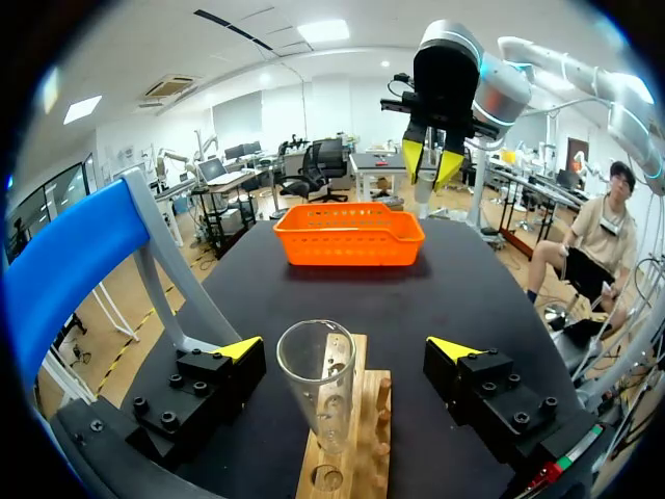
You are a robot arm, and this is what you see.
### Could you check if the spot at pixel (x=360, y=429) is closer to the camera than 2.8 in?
nope

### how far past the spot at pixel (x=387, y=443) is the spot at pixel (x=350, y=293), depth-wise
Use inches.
8.7 in

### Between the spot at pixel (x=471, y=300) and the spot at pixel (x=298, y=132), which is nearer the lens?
the spot at pixel (x=471, y=300)

